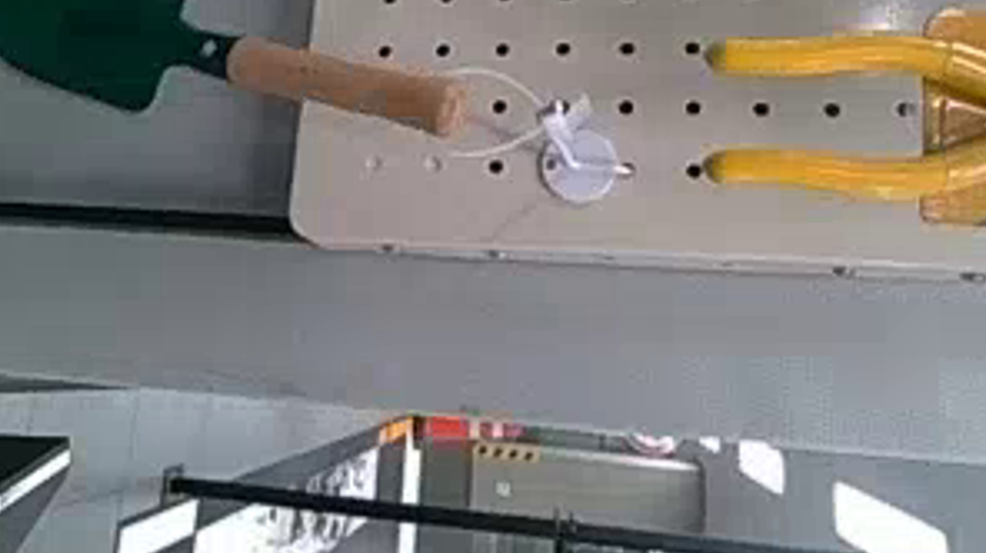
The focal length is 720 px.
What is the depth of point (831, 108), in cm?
31.3
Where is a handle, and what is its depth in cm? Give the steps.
Location: (411, 98)
Edge pixels: (231, 56), (465, 113)
Apparent size = √((465 − 231)² + (113 − 56)²) = 241 px
True size ≈ 8.7 cm
Depth = focal length × true size / apparent size = 720 × 8.7 / 241 = 26.0 cm
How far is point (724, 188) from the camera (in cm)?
31.0
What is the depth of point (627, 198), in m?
0.316
